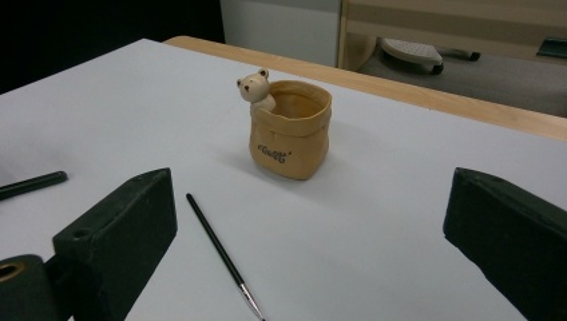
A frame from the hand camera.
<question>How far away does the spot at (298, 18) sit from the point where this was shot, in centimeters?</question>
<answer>148 centimeters.</answer>
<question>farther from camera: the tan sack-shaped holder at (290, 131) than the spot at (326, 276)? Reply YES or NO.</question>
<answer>YES.</answer>
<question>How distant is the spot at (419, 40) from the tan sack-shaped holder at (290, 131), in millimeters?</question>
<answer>1336 millimeters.</answer>
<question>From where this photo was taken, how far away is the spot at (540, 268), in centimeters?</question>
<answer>6 centimeters.</answer>
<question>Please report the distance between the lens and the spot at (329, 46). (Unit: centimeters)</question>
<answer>150 centimeters.</answer>
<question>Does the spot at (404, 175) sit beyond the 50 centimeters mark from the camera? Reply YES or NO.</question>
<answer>NO.</answer>
